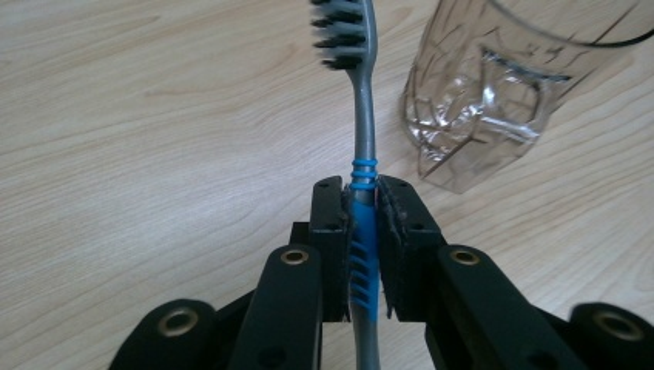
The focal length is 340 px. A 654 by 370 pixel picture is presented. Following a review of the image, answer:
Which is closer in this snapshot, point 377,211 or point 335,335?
point 377,211

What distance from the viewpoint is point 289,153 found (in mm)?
196

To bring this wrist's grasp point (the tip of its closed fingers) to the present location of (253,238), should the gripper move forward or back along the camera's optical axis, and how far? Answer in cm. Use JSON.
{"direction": "forward", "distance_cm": 6.4}

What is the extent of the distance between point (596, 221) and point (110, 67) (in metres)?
0.309

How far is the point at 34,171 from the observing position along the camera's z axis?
0.182 m

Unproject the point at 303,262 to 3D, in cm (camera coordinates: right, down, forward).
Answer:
(-0.5, 1.6, 7.1)

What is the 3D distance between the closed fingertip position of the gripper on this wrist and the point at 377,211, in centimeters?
1.3

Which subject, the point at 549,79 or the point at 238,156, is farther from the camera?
the point at 238,156

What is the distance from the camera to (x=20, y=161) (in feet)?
0.602

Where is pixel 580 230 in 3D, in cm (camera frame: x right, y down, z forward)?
(14.6, 2.6, 19.2)

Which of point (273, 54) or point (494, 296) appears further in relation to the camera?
point (273, 54)

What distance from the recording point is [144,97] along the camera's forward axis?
0.665 feet

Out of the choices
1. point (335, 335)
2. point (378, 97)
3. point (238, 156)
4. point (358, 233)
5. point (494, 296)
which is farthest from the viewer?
point (378, 97)

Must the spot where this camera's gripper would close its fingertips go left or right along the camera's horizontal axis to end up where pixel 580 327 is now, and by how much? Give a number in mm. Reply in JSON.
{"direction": "right", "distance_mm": 33}

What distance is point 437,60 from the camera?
0.488 ft

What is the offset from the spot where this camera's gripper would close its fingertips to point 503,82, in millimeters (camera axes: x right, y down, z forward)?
(52, -43, 3)

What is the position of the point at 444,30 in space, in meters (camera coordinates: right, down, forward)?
(0.048, -0.064, 0.136)

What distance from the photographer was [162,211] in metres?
0.179

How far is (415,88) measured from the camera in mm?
178

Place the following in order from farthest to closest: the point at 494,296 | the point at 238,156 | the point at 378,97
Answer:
1. the point at 378,97
2. the point at 238,156
3. the point at 494,296

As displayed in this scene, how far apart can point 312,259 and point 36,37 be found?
0.255 m

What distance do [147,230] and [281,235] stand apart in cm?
7.0

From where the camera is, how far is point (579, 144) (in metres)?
0.212

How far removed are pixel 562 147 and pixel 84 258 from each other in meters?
0.282

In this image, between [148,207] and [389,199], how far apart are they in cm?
14.2

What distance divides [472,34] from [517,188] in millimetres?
114

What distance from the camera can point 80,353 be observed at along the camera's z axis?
15.4 centimetres
